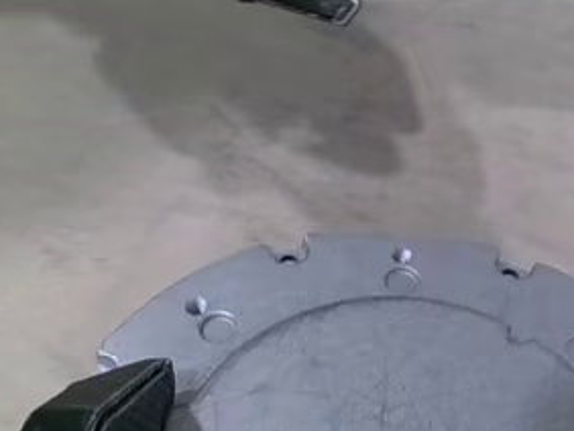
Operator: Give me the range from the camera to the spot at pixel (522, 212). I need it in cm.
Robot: 18 cm
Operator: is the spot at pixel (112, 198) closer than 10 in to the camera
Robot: Yes
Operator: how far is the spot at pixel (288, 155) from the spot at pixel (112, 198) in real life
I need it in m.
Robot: 0.04 m
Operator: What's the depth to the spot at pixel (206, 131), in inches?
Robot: 8 in
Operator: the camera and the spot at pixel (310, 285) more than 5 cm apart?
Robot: Yes
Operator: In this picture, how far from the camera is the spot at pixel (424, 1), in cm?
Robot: 23 cm
